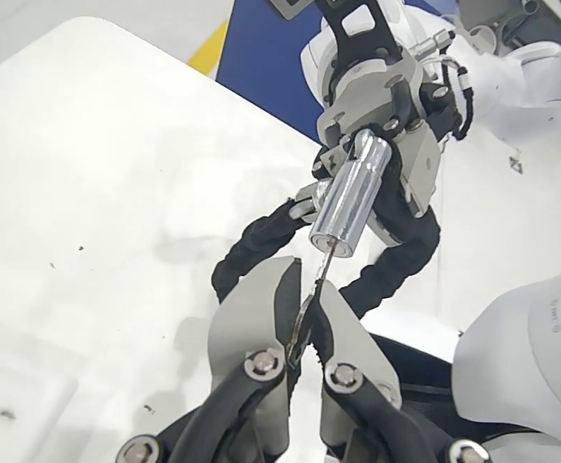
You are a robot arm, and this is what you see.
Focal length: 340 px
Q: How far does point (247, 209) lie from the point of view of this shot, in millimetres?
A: around 514 millimetres
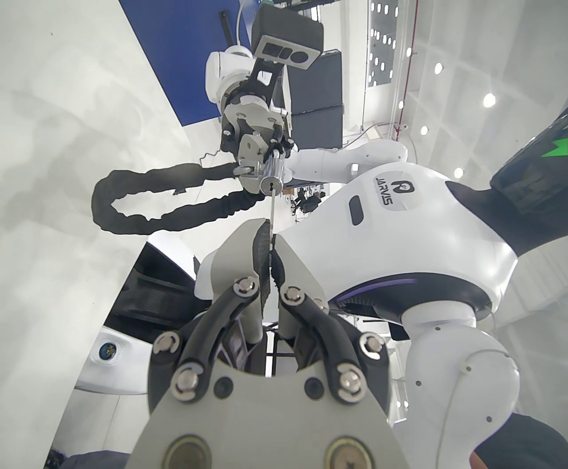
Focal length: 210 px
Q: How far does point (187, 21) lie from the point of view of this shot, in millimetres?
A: around 572 millimetres
